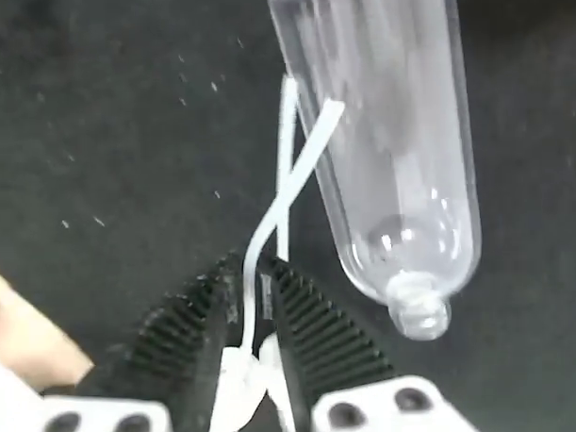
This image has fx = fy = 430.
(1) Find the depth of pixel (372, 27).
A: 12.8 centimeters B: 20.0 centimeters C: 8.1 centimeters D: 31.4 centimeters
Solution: A
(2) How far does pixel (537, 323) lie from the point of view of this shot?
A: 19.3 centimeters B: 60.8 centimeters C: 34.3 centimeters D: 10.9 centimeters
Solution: A
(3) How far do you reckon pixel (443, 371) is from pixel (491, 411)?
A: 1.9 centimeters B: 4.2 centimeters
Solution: B
